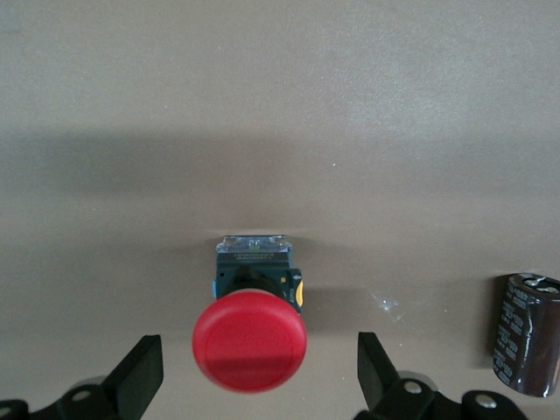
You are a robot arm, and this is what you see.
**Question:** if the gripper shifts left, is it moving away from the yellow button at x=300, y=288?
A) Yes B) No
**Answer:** A

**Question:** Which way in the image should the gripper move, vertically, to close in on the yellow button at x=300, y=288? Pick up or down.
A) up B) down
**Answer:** A

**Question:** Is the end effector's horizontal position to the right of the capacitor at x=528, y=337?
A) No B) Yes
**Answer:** A

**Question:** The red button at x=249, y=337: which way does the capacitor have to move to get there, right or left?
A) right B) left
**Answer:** B

